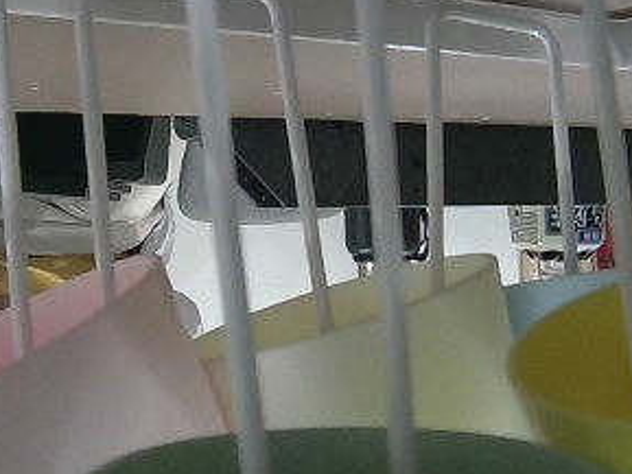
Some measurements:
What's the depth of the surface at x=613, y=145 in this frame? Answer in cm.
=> 15.7 cm
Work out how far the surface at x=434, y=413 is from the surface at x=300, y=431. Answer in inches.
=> 2.1 in
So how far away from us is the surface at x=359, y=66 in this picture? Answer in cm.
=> 37.5 cm
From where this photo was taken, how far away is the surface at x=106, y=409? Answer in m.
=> 0.164 m
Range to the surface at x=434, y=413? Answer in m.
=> 0.201 m
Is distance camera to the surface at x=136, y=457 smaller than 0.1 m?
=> no
